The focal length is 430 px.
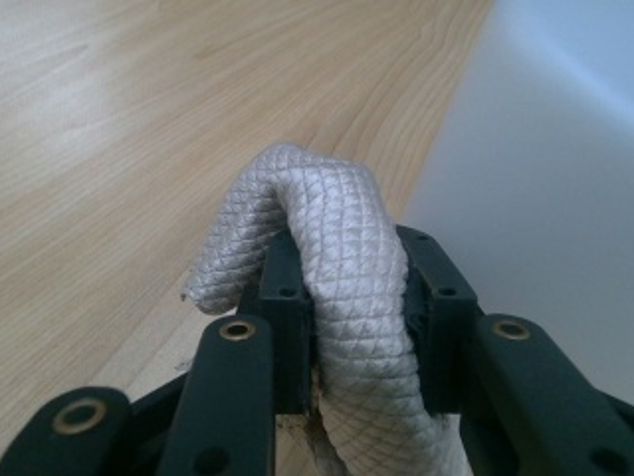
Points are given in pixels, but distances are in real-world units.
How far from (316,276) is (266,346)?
1.9 centimetres

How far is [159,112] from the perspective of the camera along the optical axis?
0.224 m

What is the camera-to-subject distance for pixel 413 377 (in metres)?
0.078

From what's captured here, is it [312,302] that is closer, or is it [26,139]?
[312,302]

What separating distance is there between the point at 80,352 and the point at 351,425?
0.106 metres

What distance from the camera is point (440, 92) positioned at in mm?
284

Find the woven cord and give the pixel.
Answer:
(341, 246)

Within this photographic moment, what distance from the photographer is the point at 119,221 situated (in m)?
0.178

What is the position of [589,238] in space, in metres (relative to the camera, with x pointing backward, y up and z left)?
(-0.091, 0.000, -0.057)

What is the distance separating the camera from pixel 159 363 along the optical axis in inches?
5.73

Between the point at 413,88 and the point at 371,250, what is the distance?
0.747 feet

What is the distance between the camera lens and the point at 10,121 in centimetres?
20.1

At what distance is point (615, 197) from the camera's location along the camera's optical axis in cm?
8.3

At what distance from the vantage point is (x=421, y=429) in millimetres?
79

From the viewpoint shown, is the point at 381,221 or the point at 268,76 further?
the point at 268,76

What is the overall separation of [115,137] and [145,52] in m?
0.078

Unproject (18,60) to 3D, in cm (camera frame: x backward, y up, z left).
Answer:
(-23.0, 9.7, 16.4)

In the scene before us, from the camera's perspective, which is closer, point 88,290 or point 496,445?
point 496,445
